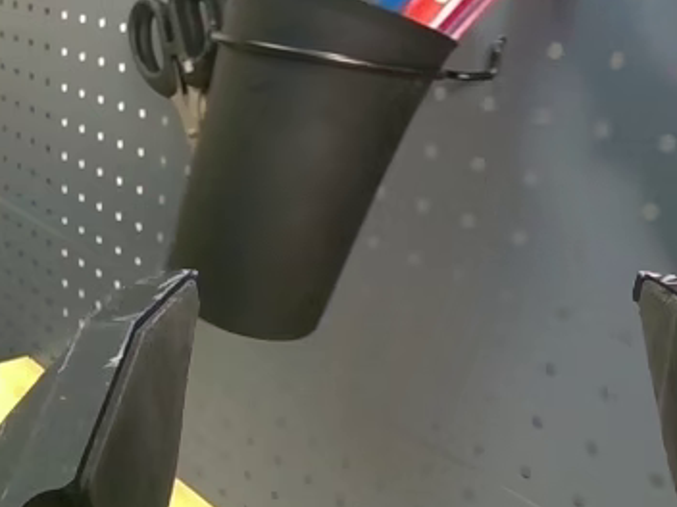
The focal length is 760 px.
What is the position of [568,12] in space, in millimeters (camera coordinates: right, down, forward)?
(85, -89, 277)

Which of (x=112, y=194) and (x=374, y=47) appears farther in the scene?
(x=112, y=194)

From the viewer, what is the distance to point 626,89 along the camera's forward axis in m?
0.267

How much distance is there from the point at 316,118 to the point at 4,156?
1.519ft

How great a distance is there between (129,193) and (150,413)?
0.416m

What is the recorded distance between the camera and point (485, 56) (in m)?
0.303

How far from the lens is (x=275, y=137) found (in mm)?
243

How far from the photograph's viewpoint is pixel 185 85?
1.271ft

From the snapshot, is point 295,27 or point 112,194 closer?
point 295,27

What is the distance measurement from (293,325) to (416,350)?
10.6 cm

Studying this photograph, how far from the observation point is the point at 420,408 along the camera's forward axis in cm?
35.6

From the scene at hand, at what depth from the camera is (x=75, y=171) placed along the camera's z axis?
542 millimetres

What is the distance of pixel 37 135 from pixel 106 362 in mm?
526

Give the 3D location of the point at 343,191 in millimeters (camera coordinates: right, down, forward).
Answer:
(2, -21, 249)

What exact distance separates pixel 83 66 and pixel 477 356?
34.2cm

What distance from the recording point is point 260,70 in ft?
0.786

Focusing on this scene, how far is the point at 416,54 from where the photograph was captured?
24.2 centimetres

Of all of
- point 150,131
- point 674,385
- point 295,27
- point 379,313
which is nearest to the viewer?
point 674,385

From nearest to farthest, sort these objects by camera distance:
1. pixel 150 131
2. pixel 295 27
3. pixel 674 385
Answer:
pixel 674 385 < pixel 295 27 < pixel 150 131

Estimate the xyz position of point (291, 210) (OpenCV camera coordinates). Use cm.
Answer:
(-1.5, -1.4, 24.8)

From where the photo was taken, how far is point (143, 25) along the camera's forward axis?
407 millimetres

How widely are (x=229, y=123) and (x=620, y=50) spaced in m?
0.140

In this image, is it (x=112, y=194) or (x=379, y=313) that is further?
(x=112, y=194)
